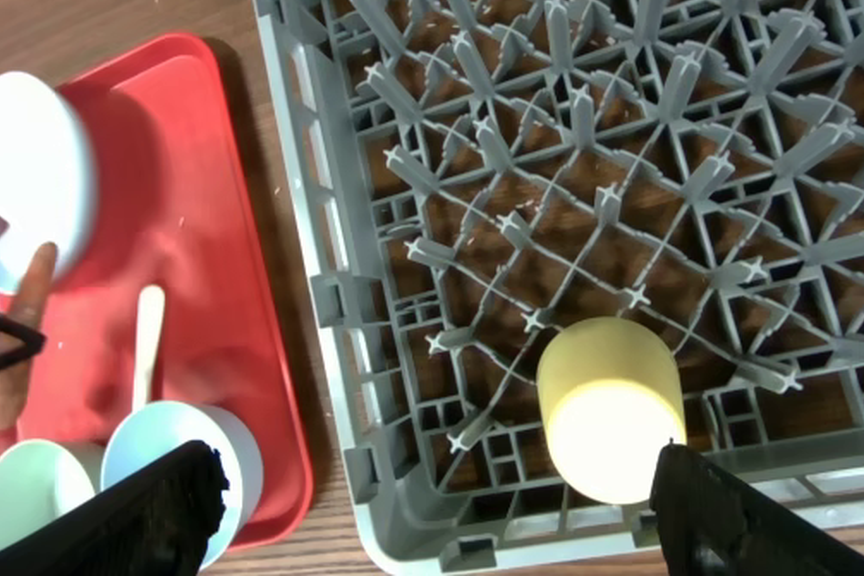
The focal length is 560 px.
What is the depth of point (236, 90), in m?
0.45
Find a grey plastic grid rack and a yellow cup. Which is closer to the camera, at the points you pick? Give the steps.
Grey plastic grid rack: pixel (663, 143), depth ≈ 34.9 cm
Yellow cup: pixel (608, 377), depth ≈ 23.1 cm
Compare the depths: 23.1 < 34.9
Closer: yellow cup
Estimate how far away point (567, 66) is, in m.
0.35
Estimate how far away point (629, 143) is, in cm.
35.4
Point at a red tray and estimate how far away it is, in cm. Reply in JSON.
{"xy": [174, 238], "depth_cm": 45.4}
